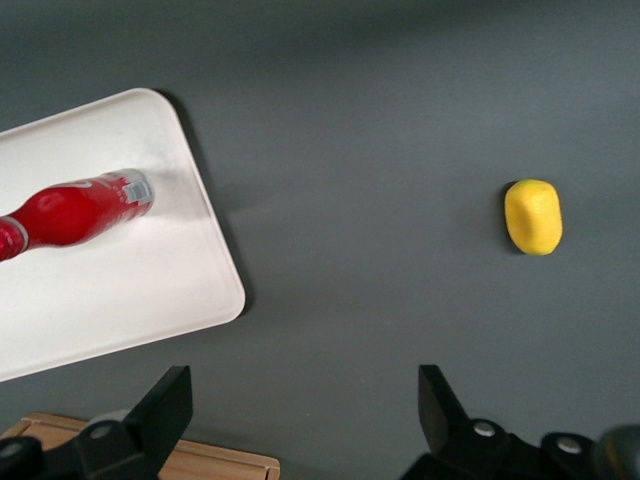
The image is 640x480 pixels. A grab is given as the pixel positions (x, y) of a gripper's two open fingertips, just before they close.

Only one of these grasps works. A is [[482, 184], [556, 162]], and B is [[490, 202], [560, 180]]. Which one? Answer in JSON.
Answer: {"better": "B", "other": "slips"}

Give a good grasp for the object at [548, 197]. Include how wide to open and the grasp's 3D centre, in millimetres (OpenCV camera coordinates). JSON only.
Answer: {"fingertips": [[493, 227], [564, 203]], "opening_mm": 77, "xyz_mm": [215, -26, 405]}

